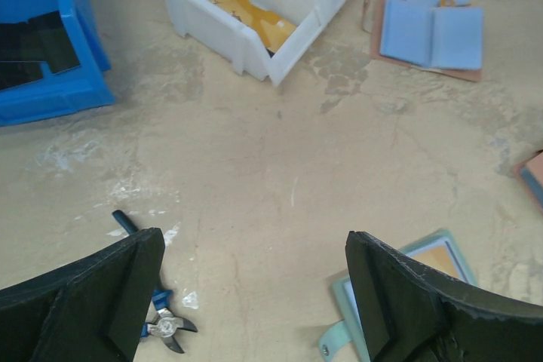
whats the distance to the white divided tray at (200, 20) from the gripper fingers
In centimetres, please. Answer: About 31.1 centimetres.
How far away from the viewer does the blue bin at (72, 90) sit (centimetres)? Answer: About 32.2 centimetres.
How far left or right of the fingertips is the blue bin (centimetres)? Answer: Left by 19.1 centimetres.
